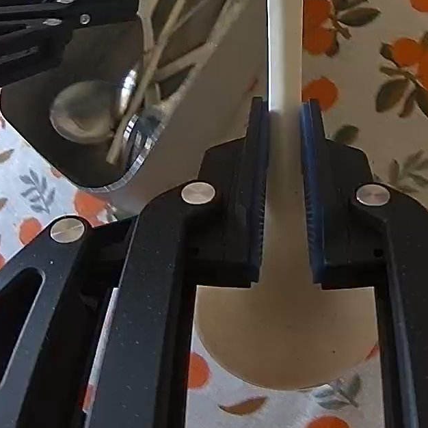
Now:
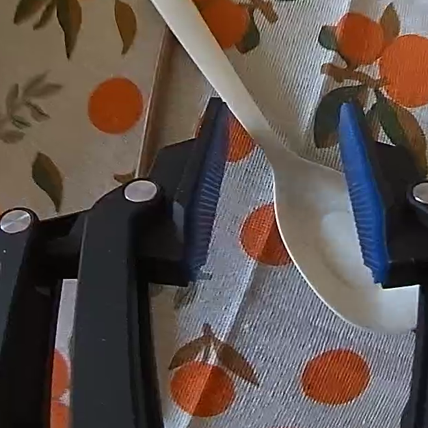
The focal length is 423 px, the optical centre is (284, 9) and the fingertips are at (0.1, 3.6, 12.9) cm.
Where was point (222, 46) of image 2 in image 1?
out of view
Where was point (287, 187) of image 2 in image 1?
out of view
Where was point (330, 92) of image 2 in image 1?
out of view
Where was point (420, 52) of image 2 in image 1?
out of view
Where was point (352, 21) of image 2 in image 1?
out of view
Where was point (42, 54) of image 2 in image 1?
[414, 136]
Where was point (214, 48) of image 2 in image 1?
out of view
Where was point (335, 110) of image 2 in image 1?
out of view
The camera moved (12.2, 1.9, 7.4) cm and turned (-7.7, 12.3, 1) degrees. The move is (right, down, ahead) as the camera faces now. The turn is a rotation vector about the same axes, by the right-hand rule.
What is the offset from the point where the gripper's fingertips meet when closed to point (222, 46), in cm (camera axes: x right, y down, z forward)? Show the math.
Same point in image 1: out of view, so can't triangulate
Estimated depth: about 15.2 cm
Right of the camera = (x - centre x) * depth / focal length = (222 - 284) * 15.2 / 423 = -2.2 cm
Down from the camera = (y - centre y) * depth / focal length = (46 - 9) * 15.2 / 423 = 1.3 cm
From the fingertips = (right, down, depth) - fingertips = (-2.2, 1.3, 15.2) - (0.1, 3.6, 12.9) = (-2.3, -2.3, 2.3) cm
Would the fingertips close on that exact spot? no
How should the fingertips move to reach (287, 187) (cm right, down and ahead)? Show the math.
Same point in image 1: out of view, so can't triangulate
Estimated depth: about 12.4 cm
Right of the camera: about 0.1 cm
Down from the camera: about 5.6 cm
From the fingertips = (right, down, depth) - fingertips = (0.1, 5.6, 12.4) - (0.1, 3.6, 12.9) = (0.0, 2.0, -0.5) cm
Would the fingertips close on that exact spot? maybe
